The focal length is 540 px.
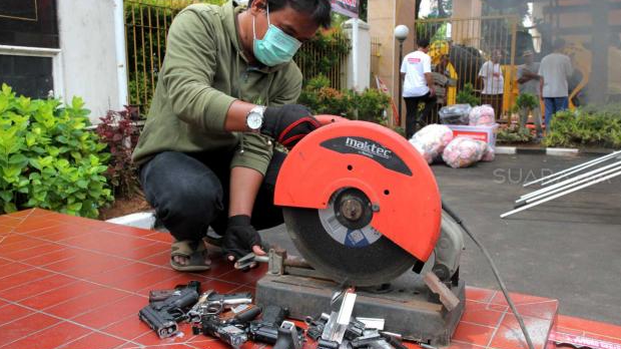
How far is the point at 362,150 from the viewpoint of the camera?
1.67 meters

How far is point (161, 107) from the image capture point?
7.91ft

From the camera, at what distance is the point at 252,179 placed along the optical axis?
249cm

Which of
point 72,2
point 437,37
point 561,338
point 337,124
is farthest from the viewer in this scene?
point 437,37

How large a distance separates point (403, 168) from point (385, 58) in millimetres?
11081

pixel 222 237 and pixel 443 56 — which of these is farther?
pixel 443 56

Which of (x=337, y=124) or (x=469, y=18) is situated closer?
(x=337, y=124)

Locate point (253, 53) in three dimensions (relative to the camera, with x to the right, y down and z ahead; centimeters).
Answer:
(-25, -53, 238)

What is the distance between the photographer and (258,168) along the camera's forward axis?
2.51 m

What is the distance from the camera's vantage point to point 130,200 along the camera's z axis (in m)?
4.65

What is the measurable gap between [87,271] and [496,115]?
455 inches

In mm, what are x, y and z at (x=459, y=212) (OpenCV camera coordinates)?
(1475, 372, 5332)

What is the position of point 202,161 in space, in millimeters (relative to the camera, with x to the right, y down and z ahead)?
(-501, -58, 2490)

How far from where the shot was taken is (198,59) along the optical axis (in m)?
2.19

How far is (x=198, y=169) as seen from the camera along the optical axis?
2277 mm

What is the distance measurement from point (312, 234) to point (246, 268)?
618 mm

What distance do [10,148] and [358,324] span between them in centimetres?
284

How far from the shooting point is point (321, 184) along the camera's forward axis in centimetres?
173

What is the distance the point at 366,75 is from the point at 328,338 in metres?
9.85

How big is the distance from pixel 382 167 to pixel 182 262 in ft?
3.73

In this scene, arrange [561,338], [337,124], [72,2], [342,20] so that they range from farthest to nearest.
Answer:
[342,20] > [72,2] > [561,338] > [337,124]

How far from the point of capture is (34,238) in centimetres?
285

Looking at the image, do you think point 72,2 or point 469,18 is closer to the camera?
point 72,2
